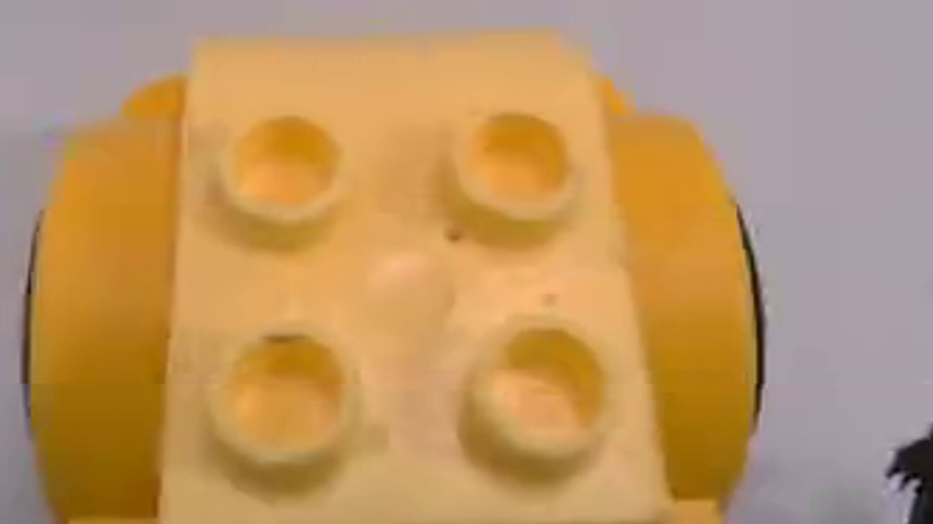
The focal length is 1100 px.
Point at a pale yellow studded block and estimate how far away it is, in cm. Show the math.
Pixel: (410, 402)
Edge pixels: (172, 318), (637, 318)
Apparent span = 637 − 172 = 465 px
Physical span ≈ 3.2 cm
Depth = focal length × physical span / apparent span = 1100 × 3.2 / 465 = 7.6 cm
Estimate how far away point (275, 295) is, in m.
0.076
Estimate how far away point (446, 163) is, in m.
0.080
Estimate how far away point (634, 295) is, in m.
0.085
